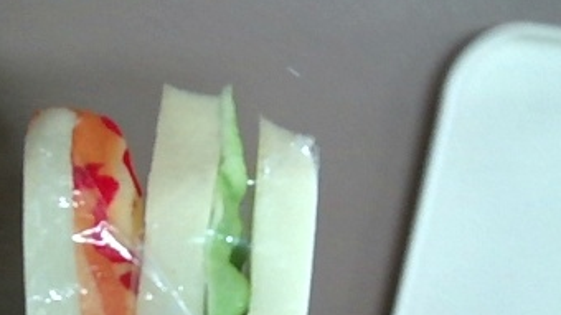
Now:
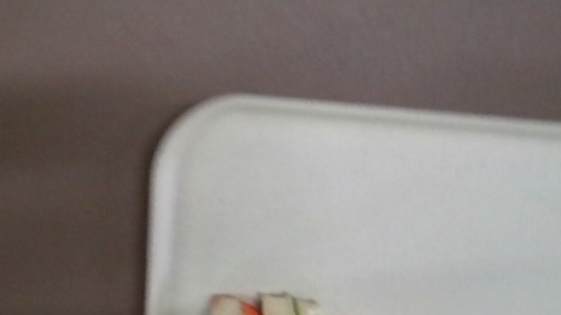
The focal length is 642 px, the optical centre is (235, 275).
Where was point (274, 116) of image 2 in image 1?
[539, 38]
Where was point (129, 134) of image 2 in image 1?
[421, 49]
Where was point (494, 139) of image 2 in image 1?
out of view
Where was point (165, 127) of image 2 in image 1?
[451, 45]
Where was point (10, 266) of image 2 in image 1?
hidden
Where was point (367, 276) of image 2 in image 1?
out of view
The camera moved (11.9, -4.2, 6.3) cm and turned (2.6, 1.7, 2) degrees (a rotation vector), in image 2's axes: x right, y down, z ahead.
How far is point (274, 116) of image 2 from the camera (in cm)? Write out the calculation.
Match in image 1: (539, 38)
Lens distortion: small
With the camera's turn undone = (539, 38) rotated by (-2.6, -1.7, -2) degrees = (504, 64)
Parallax in x = 504 - 274 = 230 px
Pixels from centre = 504 - 235 = 269 px
Depth = (focal length * move right - pixels from centre * move ahead) / parallax = (642 * 11.9 - 269 * 6.3) / 230 = (7639.8 - 1694.7) / 230 = 5945.1 / 230 = 25.8 cm
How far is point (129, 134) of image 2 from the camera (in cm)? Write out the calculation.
Match in image 1: (421, 49)
Lens distortion: small
With the camera's turn undone = (421, 49) rotated by (-2.6, -1.7, -2) degrees = (391, 77)
Parallax in x = 391 - 129 = 262 px
Pixels from centre = 391 - 235 = 156 px
Depth = (focal length * move right - pixels from centre * move ahead) / parallax = (642 * 11.9 - 156 * 6.3) / 262 = (7639.8 - 982.8) / 262 = 6657 / 262 = 25.4 cm
